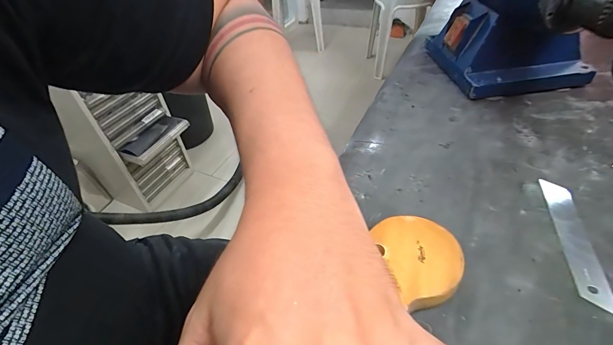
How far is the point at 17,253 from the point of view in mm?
193

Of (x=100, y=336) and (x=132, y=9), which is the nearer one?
(x=132, y=9)

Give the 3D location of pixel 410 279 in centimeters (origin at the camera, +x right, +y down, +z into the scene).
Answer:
(6.0, 6.3, 18.9)

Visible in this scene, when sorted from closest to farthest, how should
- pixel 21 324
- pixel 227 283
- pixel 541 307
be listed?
pixel 227 283 → pixel 541 307 → pixel 21 324

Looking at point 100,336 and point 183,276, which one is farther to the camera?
point 183,276

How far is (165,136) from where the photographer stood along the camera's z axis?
1.166 metres

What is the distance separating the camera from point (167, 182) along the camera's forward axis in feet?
4.426

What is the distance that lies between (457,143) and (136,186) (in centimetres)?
118.6

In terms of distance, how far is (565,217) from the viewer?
0.233 metres

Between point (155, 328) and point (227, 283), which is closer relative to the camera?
point (227, 283)

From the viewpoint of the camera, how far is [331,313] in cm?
12.9

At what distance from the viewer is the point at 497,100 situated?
0.344 meters

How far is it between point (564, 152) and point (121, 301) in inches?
17.92

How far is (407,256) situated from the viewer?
0.661 ft

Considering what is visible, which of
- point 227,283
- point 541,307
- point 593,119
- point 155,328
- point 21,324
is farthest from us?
point 155,328

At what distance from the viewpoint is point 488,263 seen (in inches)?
8.33

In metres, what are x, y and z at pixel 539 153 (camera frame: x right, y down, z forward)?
(0.199, -0.016, 0.282)

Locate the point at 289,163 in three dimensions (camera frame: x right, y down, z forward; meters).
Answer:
(-0.010, -0.005, 0.188)

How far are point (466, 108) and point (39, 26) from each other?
0.356 m

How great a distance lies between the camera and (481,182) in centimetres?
26.1

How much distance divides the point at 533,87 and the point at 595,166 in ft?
0.370

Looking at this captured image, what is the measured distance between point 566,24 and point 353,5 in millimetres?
2559

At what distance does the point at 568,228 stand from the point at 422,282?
12.1cm
